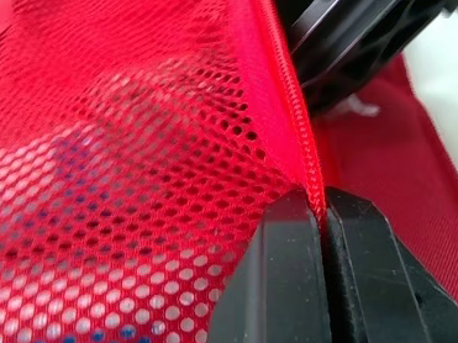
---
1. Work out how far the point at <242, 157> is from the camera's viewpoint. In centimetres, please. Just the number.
11.7
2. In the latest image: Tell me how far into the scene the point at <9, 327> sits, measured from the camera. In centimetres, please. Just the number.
10.8
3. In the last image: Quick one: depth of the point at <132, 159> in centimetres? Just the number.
12.6
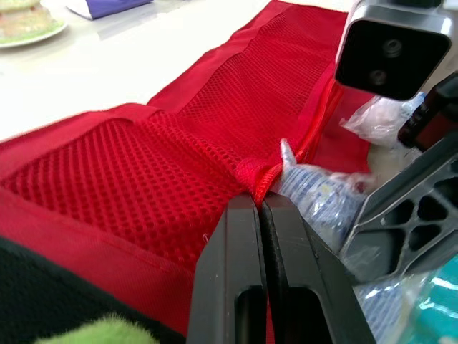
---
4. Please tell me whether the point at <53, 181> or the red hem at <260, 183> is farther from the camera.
point at <53, 181>
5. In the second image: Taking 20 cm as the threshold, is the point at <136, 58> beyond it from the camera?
yes
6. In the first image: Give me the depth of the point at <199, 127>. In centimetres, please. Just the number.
12.5
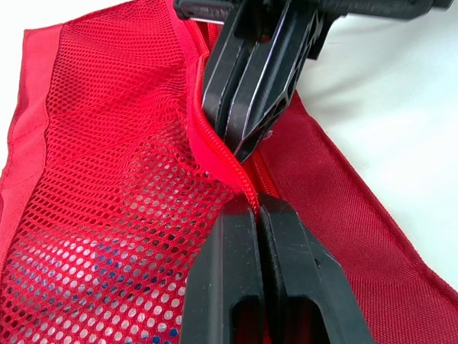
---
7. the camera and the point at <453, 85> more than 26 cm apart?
no
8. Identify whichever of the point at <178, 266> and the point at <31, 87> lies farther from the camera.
point at <31, 87>
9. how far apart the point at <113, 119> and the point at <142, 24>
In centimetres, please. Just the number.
8.6
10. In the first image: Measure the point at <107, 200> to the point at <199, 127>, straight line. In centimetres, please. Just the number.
2.9
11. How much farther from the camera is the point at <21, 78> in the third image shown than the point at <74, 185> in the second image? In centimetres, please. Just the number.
11.0
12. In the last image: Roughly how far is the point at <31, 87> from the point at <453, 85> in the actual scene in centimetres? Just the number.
26.3
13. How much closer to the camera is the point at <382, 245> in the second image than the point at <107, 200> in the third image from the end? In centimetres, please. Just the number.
3.0
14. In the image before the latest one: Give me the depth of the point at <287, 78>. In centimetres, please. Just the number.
22.0
